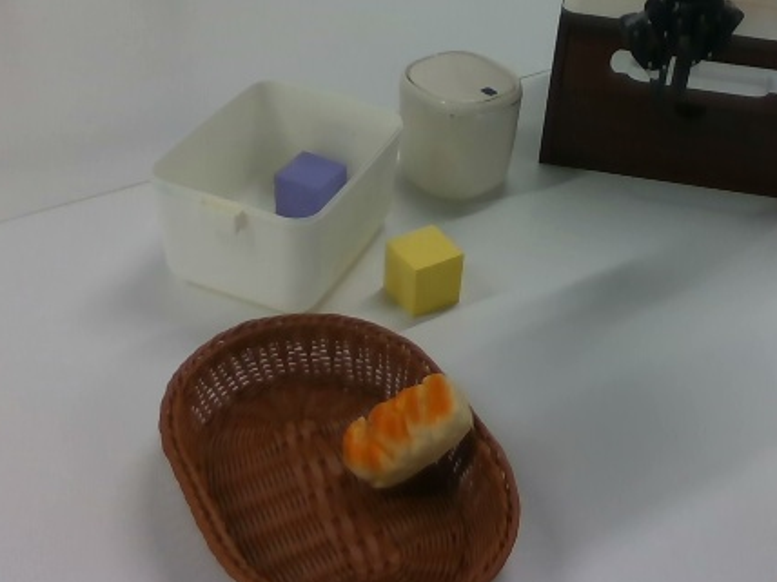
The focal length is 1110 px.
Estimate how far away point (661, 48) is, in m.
1.13
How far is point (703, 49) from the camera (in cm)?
115.5
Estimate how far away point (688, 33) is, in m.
1.13
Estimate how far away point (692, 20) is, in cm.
111.9
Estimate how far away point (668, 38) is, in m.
1.12
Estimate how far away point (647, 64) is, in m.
1.13
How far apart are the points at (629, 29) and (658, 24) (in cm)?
3.2
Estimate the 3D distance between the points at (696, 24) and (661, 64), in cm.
5.4
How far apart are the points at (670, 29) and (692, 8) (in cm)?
3.0
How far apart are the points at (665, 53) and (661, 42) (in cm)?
1.2
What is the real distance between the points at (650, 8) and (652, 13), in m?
0.009
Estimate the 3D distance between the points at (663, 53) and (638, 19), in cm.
5.2
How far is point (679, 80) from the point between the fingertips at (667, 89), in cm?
1.6
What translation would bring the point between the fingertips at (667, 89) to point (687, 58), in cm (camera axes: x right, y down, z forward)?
1.7, -3.0, -2.4
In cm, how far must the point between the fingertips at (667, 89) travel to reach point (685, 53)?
4.5
